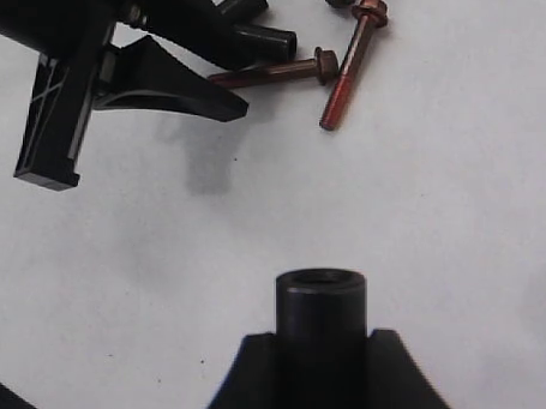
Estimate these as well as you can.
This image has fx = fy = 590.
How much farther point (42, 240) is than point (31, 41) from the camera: 11.6 cm.
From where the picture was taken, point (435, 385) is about 27.4 cm away.
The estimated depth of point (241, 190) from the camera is 32.3 cm.
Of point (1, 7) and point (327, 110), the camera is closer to point (1, 7).
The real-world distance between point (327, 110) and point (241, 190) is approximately 6.4 cm.
